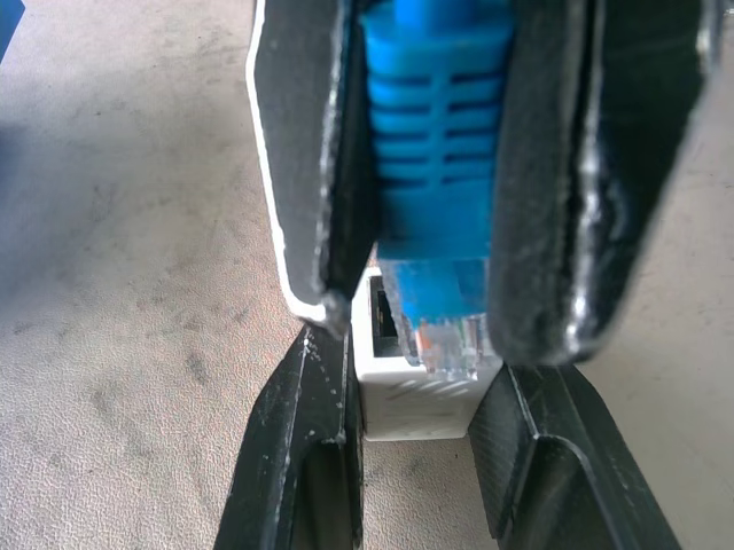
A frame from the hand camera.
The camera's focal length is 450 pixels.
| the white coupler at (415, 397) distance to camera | 7.2cm. |
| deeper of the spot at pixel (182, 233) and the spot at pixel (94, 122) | The spot at pixel (94, 122). |
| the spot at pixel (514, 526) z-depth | 6.5cm. |
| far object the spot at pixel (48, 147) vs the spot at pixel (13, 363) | The spot at pixel (48, 147). |
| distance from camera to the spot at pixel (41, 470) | 8.9cm. |
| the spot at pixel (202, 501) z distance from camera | 8.5cm. |
